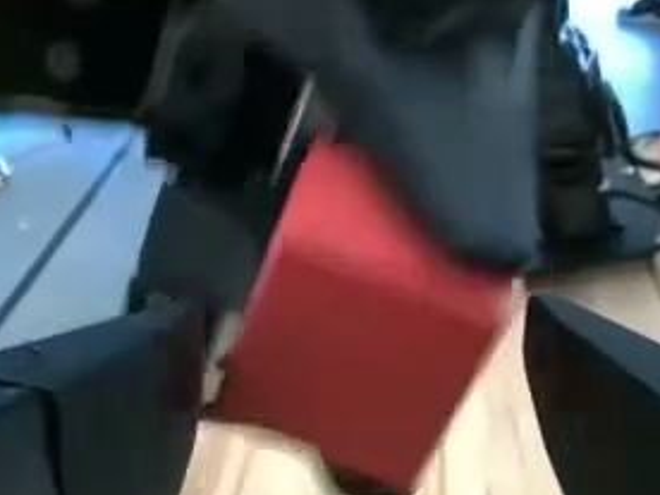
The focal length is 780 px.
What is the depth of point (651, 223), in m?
0.58
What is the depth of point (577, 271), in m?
0.60
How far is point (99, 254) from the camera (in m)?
2.90
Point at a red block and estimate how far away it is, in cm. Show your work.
Position in the image: (359, 335)
Edges: (311, 446), (415, 223)
Apparent span = sqrt((415 - 311)^2 + (446 - 223)^2) = 246 px
Physical span: about 3.3 cm
Depth = focal length * physical span / apparent span = 780 * 3.3 / 246 = 10.5 cm
